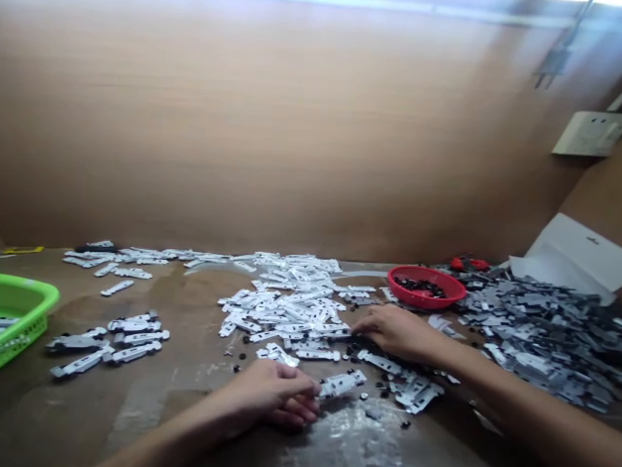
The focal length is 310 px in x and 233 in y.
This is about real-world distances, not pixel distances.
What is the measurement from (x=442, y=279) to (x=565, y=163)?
375 mm

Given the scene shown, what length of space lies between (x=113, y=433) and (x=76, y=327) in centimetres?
22.4

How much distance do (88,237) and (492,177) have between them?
873 millimetres

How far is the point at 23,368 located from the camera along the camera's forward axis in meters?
0.353

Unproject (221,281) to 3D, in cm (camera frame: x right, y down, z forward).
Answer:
(-17.5, 12.6, 59.2)

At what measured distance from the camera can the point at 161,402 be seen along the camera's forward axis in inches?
12.65

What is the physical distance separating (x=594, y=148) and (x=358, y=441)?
2.405 ft

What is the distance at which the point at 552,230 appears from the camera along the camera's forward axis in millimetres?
711

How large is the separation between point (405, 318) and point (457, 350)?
0.235 ft

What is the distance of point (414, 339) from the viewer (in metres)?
0.370

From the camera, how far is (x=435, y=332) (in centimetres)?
37.9

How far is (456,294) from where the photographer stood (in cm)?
58.3

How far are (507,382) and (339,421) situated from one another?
0.608 feet

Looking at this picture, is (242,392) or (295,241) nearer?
(242,392)

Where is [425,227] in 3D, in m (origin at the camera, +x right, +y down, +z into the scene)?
(0.250, -0.013, 0.705)

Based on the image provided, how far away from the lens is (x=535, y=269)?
27.75 inches

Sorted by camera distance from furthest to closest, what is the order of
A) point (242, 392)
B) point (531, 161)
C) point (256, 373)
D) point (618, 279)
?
point (531, 161), point (618, 279), point (256, 373), point (242, 392)

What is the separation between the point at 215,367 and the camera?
0.383 m

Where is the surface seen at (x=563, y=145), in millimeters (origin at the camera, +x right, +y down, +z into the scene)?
(449, -204, 603)

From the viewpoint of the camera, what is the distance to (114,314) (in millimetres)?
467

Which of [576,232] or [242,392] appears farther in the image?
[576,232]

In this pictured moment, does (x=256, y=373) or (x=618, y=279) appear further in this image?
(x=618, y=279)

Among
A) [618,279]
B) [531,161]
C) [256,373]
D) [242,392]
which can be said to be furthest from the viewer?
[531,161]
